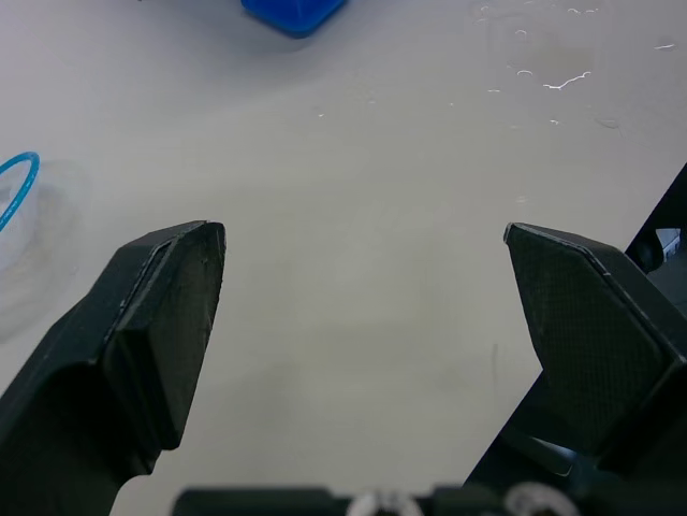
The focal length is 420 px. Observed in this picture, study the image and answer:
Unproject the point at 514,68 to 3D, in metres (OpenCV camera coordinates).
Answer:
(0.084, -0.092, 0.203)

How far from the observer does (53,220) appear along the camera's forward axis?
0.185 m

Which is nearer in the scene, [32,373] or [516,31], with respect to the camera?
[32,373]

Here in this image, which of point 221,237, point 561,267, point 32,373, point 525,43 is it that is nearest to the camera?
point 32,373

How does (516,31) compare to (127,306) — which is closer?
(127,306)

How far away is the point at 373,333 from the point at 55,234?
5.73 inches

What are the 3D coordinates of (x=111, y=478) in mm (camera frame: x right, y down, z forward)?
(-34, 33, 62)

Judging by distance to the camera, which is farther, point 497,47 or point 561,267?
point 497,47

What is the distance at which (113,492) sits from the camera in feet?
0.207

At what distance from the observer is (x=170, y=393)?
0.215 feet

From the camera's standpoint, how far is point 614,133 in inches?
7.04

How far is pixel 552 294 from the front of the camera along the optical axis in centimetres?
7.6

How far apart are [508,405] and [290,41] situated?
20.7 centimetres

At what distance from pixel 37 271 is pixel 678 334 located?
0.210m

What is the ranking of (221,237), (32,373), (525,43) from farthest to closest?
(525,43), (221,237), (32,373)

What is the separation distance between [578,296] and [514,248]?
27 mm

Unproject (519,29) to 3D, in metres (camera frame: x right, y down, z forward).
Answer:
(0.091, -0.117, 0.215)

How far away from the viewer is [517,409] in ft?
0.429

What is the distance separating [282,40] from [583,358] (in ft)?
0.730

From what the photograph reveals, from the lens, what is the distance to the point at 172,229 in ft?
0.267

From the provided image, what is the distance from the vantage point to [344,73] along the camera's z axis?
21.0 cm

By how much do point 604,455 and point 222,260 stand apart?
8.3 cm

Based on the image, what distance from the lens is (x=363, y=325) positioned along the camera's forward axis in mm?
142
